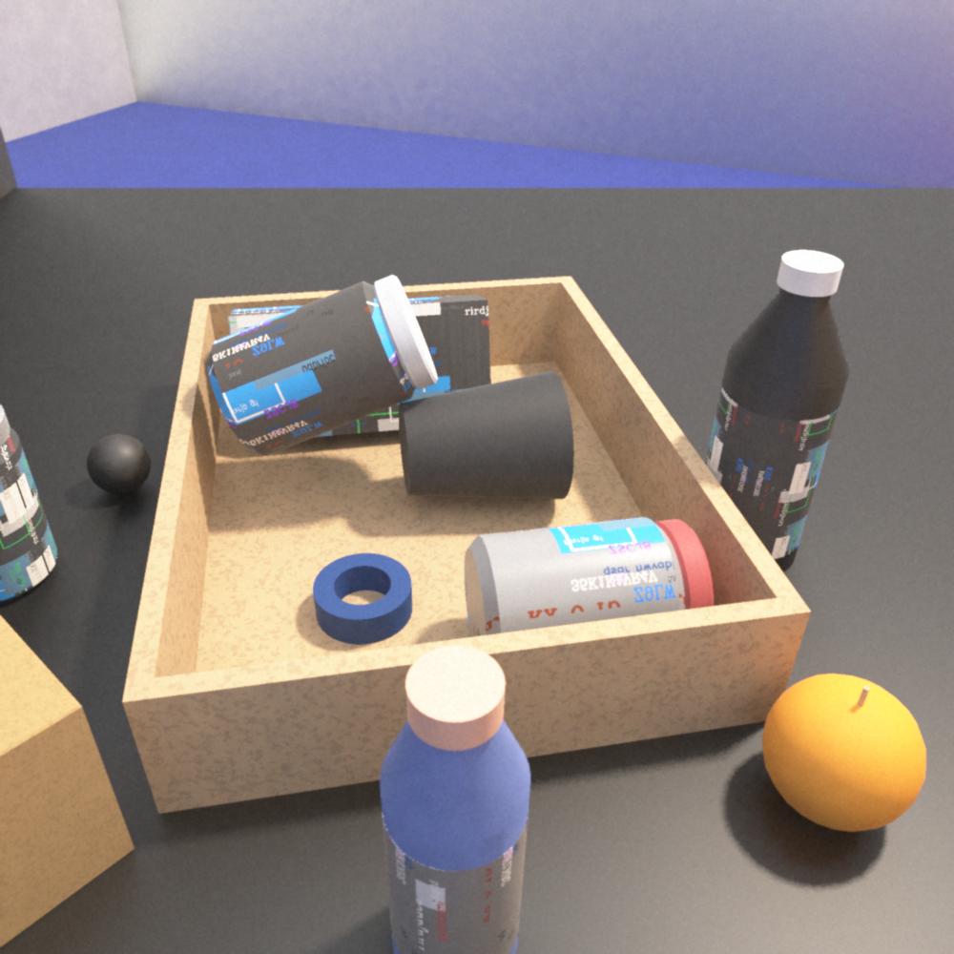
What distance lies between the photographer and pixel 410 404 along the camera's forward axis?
544 millimetres

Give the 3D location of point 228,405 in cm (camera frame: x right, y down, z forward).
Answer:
(-14.6, -4.2, 51.3)

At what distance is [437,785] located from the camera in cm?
26.5

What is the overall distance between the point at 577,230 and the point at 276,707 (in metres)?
0.794

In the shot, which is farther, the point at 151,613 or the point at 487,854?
the point at 151,613

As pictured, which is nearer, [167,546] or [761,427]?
[167,546]

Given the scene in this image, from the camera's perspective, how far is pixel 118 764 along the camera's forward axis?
1.354ft

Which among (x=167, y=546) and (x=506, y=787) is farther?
(x=167, y=546)

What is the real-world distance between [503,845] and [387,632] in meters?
0.207

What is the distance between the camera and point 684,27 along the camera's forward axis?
3334 mm

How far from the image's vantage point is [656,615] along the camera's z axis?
1.291 feet

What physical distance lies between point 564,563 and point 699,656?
7.6cm

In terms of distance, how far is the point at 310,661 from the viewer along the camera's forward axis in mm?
368

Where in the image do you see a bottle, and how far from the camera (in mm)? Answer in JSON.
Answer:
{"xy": [781, 404], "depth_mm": 459}

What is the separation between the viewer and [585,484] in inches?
23.65

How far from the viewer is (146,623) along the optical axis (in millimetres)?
385

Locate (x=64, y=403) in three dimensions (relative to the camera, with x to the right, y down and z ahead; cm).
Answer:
(-32.5, -5.8, 68.5)

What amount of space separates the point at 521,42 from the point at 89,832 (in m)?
3.766
